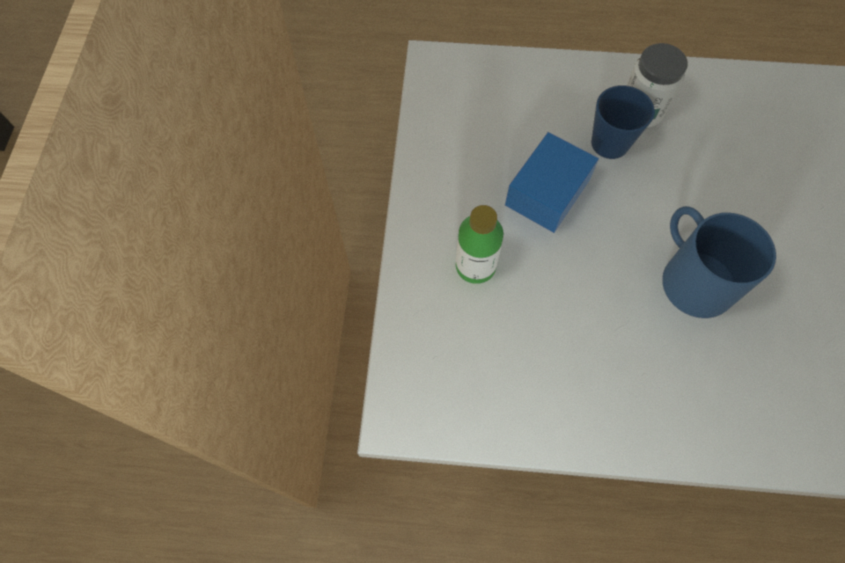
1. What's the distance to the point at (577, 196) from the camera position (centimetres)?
84.3 cm
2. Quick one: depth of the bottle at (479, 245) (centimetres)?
71.9 cm
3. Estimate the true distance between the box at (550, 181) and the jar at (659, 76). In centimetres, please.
19.3 cm
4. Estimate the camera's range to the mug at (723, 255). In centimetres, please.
79.7 cm
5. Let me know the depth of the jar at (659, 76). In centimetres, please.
80.7 cm
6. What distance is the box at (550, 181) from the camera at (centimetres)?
80.4 cm
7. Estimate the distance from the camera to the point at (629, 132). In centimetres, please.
80.6 cm
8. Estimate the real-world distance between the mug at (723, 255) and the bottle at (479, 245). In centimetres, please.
32.2 cm
